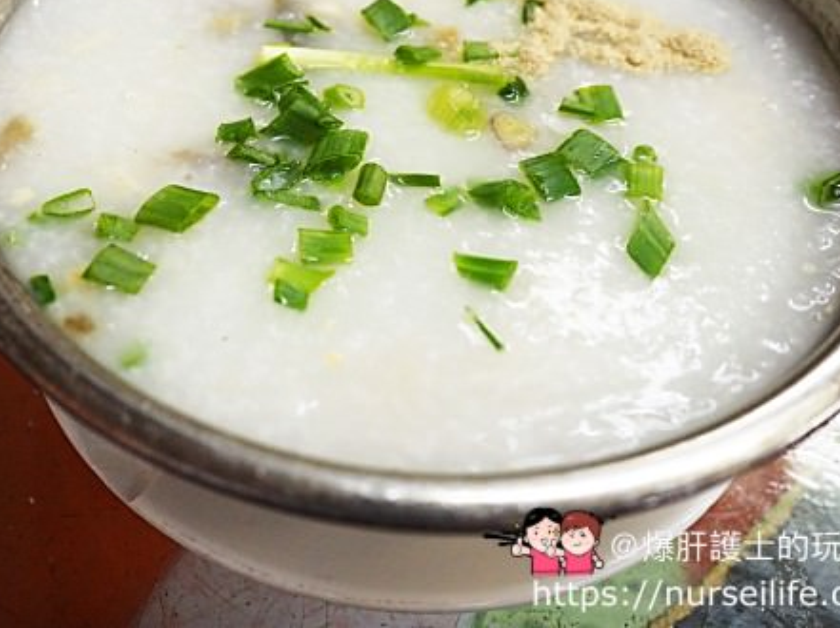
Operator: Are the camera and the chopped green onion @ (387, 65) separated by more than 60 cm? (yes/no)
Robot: no
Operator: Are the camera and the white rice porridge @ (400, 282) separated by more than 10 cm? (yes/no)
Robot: yes
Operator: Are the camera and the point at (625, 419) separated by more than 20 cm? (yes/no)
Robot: yes
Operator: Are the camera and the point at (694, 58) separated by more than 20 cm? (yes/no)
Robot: yes
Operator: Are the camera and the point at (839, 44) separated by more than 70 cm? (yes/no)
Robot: no
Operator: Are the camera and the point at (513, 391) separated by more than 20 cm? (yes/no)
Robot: yes
